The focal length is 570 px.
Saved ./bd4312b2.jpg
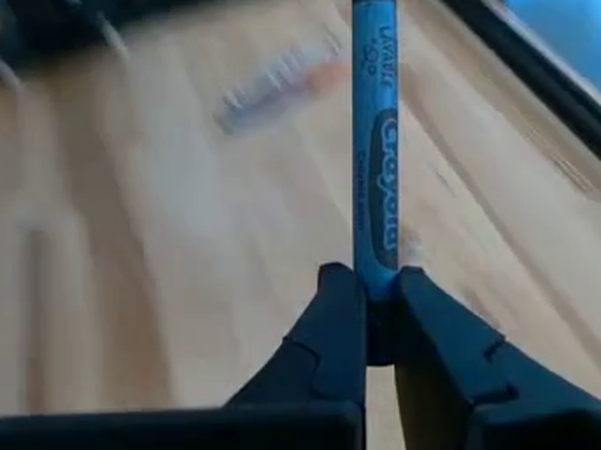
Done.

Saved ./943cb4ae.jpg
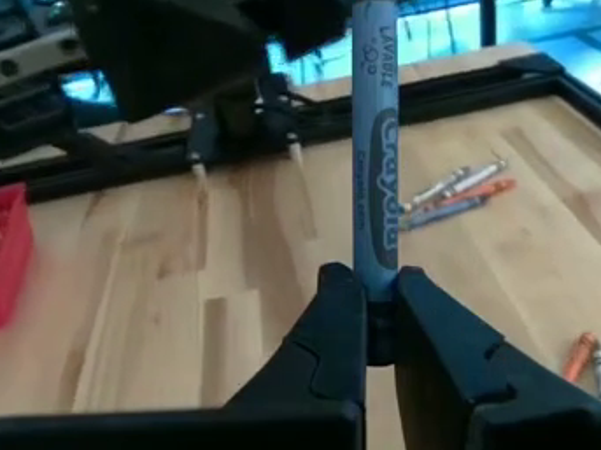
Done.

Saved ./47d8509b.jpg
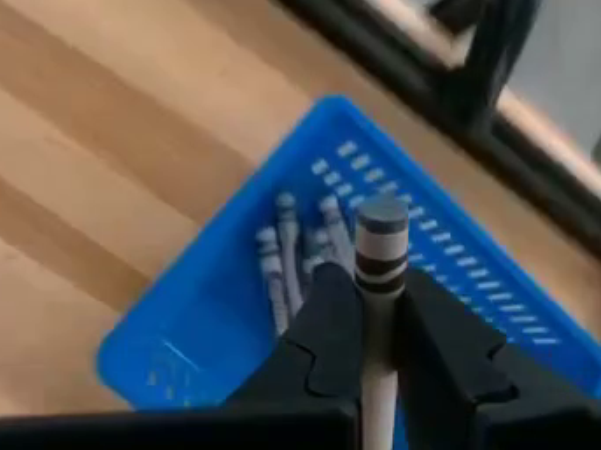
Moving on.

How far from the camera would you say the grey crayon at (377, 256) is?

Around 89 millimetres.

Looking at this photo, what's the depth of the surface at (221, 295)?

Around 229 millimetres.

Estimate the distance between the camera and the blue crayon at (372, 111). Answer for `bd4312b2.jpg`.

Around 100 millimetres.

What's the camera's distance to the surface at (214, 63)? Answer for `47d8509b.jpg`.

Around 237 millimetres.

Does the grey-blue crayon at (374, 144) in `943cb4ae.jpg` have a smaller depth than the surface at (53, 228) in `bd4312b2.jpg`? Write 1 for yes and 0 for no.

1

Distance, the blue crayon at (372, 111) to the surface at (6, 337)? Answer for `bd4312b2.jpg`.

Around 355 millimetres.

